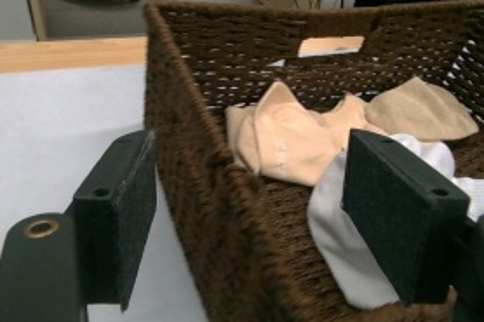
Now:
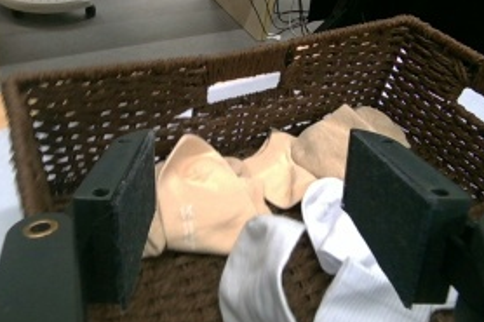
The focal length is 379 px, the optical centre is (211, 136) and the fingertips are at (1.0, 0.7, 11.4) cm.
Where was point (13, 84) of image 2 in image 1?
[154, 6]
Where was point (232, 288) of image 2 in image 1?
[324, 206]
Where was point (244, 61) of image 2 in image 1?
[338, 20]
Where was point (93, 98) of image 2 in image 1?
[208, 33]
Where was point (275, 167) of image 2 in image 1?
[351, 124]
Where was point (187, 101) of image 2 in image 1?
[282, 51]
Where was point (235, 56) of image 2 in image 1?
[332, 14]
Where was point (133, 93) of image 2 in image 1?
[240, 34]
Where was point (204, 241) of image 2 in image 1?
[293, 171]
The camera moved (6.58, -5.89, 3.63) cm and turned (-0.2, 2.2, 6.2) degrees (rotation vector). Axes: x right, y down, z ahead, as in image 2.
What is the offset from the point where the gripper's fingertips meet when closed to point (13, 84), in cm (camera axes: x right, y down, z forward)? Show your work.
Same point in image 1: (154, 6)
Lens distortion: small
Without the rotation = (154, 6) rotated by (0.2, -2.2, -6.2) degrees = (125, 11)
Shift in x = 125 - 13 = 112 px
Pixels from centre = 125 - 211 = -86 px
Depth = (focal length * move right - pixels from centre * move ahead) / shift = (379 * 6.58 - (-86) * 3.63) / 112 = (2493.82 - (-312.18)) / 112 = 2806 / 112 = 25.1 cm
Right of the camera = (x - centre x) * depth / focal length = (13 - 211) * 25.1 / 379 = -13.1 cm
Down from the camera = (y - centre y) * depth / focal length = (84 - 136) * 25.1 / 379 = -3.4 cm
Offset = (right, down, depth) - fingertips = (-13.1, -3.4, 25.1) - (1.0, 0.7, 11.4) = (-14.1, -4.1, 13.7) cm
If I closed now, would that point be between the fingertips? no
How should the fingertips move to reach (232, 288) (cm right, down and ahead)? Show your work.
Same point in image 1: (324, 206)
Lens distortion: small
Without the rotation = (324, 206) rotated by (0.2, -2.2, -6.2) degrees = (315, 192)
Shift in y = 192 - 288 = -96 px
Pixels from centre = 192 - 136 = 56 px
Depth = (focal length * move down - pixels from centre * move ahead) / shift = (379 * (-5.89) - 56 * 3.63) / (-96) = (-2232.31 - 203.28) / (-96) = -2435.59 / (-96) = 25.4 cm
Right of the camera = (x - centre x) * depth / focal length = (232 - 211) * 25.4 / 379 = 1.4 cm
Down from the camera = (y - centre y) * depth / focal length = (288 - 136) * 25.4 / 379 = 10.2 cm
Offset = (right, down, depth) - fingertips = (1.4, 10.2, 25.4) - (1.0, 0.7, 11.4) = (0.4, 9.5, 14.0) cm
If I closed now, would that point be between the fingertips? no
